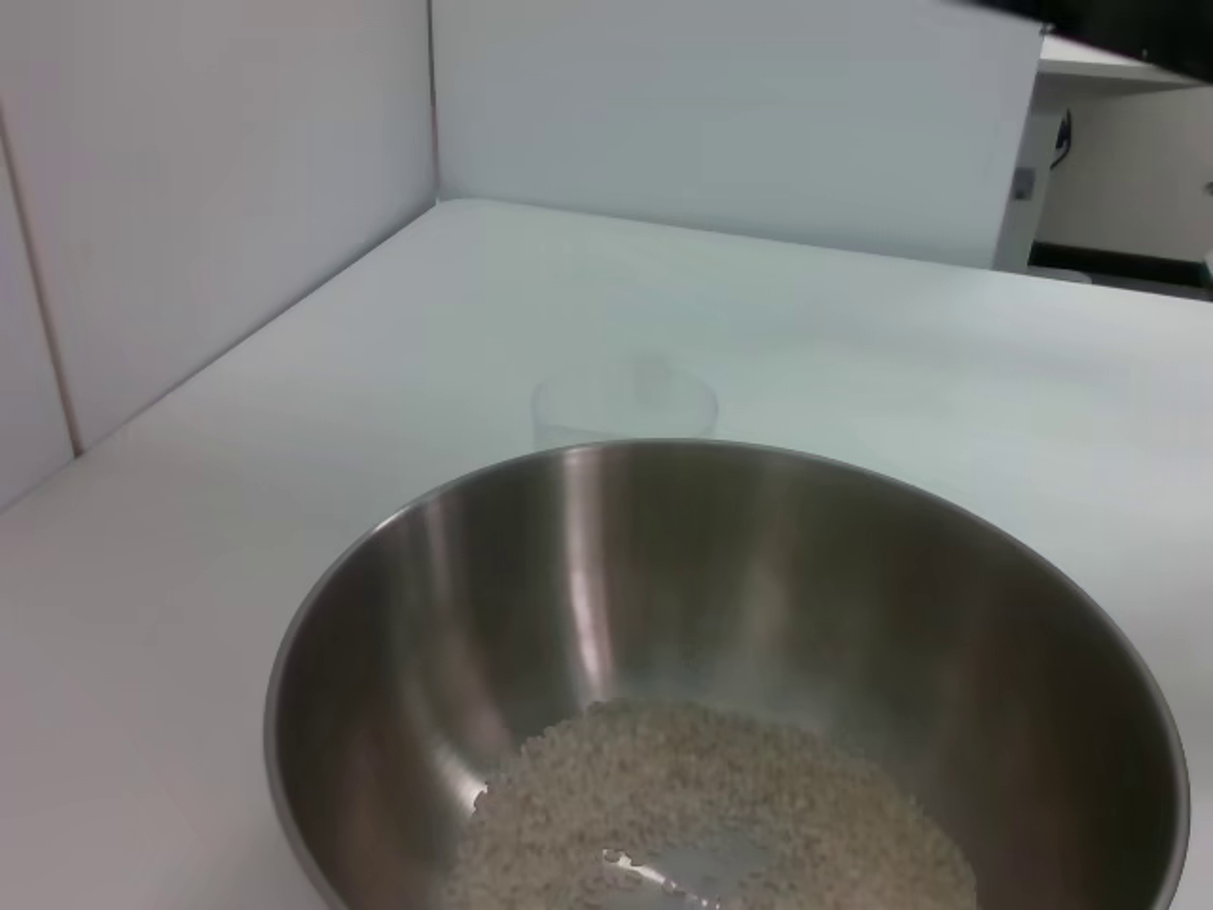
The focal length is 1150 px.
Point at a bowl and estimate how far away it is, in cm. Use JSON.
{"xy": [759, 571], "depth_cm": 39.6}
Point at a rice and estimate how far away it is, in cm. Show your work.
Location: (711, 806)
Edges: (476, 805), (918, 805)
Size in the image = 918 - 476 = 442 px
Real size ≈ 13.6 cm
Depth = focal length · real size / size in the image = 1150 · 13.6 / 442 = 35.4 cm
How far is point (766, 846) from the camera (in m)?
0.35
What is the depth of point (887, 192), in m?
0.77
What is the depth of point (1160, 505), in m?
0.53
